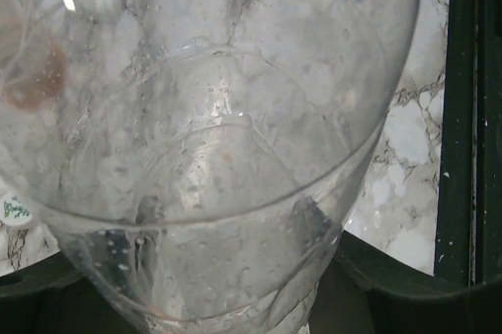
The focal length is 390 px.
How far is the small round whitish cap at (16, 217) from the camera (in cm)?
28.7
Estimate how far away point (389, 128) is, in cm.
33.1
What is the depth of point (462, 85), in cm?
35.9
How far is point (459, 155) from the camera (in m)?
0.334
